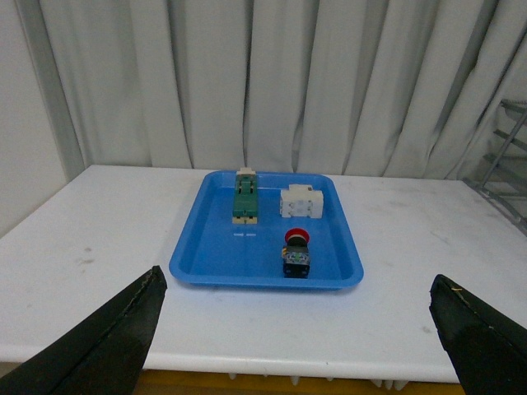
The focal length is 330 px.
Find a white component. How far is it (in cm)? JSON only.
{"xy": [301, 202], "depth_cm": 59.2}
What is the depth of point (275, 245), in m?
0.537
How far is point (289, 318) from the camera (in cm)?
41.3
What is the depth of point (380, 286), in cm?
46.4
